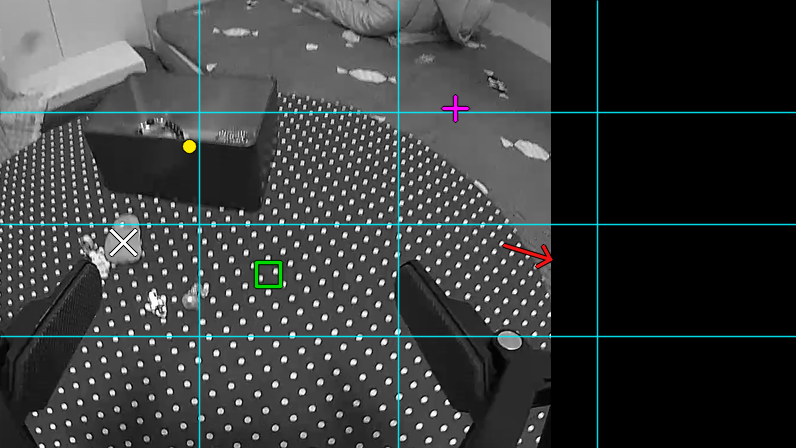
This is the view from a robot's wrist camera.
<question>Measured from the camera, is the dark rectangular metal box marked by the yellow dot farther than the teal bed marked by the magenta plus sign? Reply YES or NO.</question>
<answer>NO</answer>
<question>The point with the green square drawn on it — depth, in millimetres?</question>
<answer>256</answer>
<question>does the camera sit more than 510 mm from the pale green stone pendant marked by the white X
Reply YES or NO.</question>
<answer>NO</answer>
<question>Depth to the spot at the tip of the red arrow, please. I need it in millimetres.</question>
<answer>553</answer>
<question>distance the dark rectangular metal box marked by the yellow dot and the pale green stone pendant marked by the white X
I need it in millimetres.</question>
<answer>89</answer>
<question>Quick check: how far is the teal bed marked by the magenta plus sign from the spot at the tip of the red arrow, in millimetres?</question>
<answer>491</answer>
